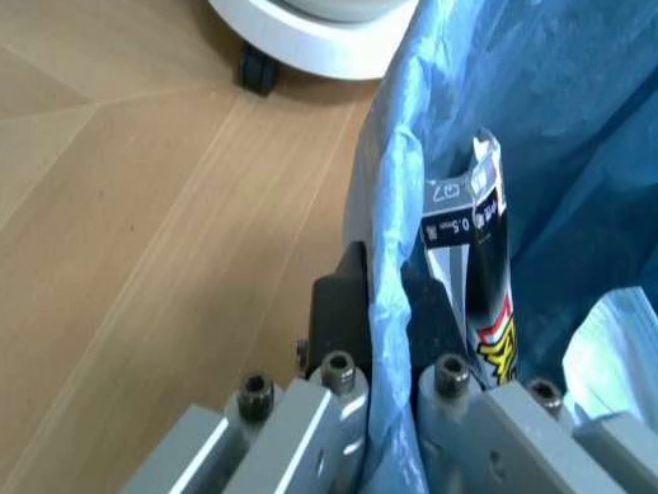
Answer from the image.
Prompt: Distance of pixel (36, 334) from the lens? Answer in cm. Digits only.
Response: 40.3

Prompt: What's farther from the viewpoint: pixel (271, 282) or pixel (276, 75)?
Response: pixel (276, 75)

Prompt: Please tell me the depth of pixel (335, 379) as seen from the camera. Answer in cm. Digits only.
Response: 9.3

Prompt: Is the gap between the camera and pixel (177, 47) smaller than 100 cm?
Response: yes

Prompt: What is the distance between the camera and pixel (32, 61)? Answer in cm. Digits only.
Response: 53.1

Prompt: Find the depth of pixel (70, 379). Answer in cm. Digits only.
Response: 39.2

